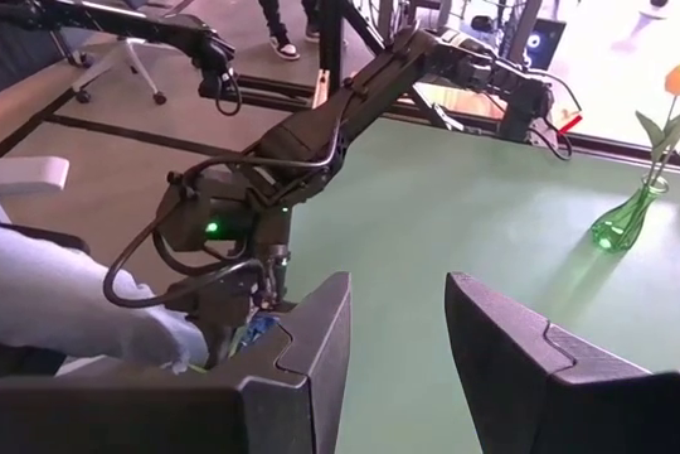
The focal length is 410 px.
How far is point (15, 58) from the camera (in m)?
2.21
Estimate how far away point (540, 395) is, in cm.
6.2
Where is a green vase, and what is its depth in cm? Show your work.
Location: (616, 228)
Endpoints: (599, 248), (665, 182)
Apparent size = sqrt((665 - 599)**2 + (248 - 182)**2) = 93 px
Real size ~ 13.8 cm
Distance = focal length * real size / apparent size = 410 * 13.8 / 93 = 60.8 cm
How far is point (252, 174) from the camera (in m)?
0.40
